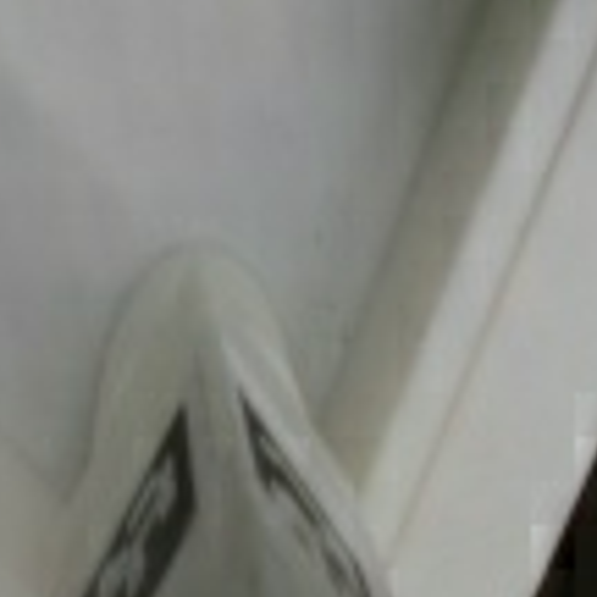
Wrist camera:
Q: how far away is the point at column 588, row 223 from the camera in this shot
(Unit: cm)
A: 12.6 cm.
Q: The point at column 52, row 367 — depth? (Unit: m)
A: 0.142 m.
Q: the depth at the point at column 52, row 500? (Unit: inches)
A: 5.6 in.
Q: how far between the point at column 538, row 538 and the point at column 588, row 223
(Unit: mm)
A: 27 mm.
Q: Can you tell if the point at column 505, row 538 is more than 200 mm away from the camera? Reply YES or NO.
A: NO.
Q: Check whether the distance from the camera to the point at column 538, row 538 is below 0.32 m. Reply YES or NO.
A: YES.
